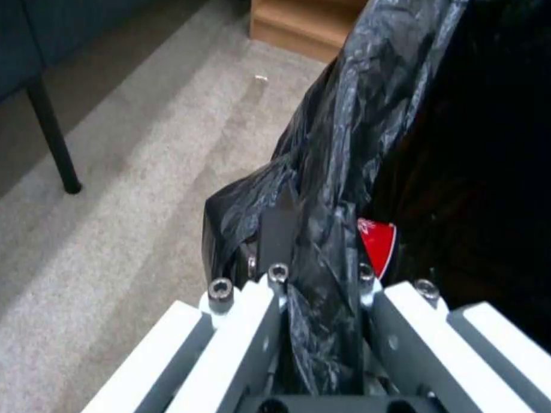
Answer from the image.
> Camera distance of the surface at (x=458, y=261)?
Its depth is about 8.7 in.
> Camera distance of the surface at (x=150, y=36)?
Its depth is about 36.6 in.
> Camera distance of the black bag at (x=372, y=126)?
Its depth is about 4.5 in.
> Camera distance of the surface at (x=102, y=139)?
Its depth is about 25.6 in.
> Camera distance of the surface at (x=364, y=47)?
Its depth is about 4.6 in.
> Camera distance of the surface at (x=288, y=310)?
Its depth is about 3.7 in.
